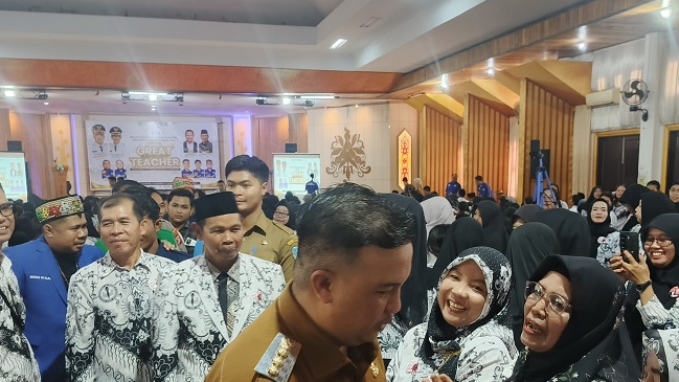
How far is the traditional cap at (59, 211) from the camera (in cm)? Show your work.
Edge pixels: (35, 216), (82, 202)
Physical span: about 20.8 cm
Span in pixels = sqrt((82 - 35)^2 + (216 - 202)^2) = 49 px
Focal length: about 690 px
Depth = focal length * physical span / span in pixels = 690 * 20.8 / 49 = 292.9 cm
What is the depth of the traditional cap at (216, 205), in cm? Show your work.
Edge pixels: (192, 215), (237, 205)
Physical span: about 16.9 cm
Span in pixels = sqrt((237 - 192)^2 + (215 - 205)^2) = 46 px
Depth = focal length * physical span / span in pixels = 690 * 16.9 / 46 = 253.5 cm
